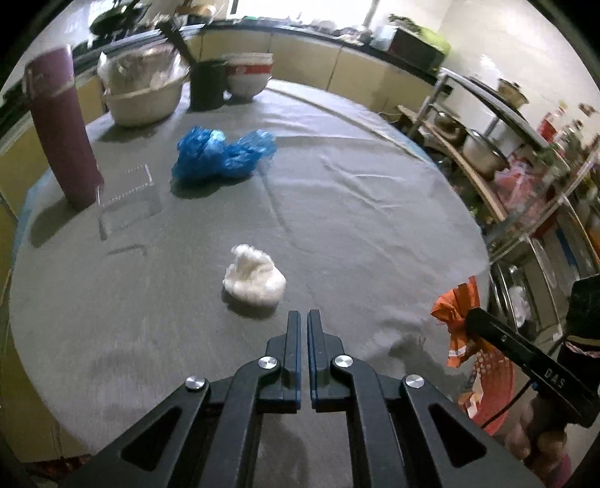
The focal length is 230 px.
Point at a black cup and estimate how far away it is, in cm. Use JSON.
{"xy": [208, 85], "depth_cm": 32.5}
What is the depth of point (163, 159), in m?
0.27
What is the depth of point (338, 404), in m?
0.07
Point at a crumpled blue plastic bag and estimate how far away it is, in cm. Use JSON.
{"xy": [225, 152], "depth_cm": 23.5}
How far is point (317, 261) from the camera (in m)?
0.24
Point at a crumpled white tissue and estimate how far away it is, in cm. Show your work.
Location: (255, 280)
Opposite edges: (227, 268), (285, 285)
Span in the image = sqrt((285 - 227)**2 + (285 - 268)**2) = 60 px
Actual span ~ 5.2 cm
Distance = focal length * actual span / span in the image = 230 * 5.2 / 60 = 19.9 cm
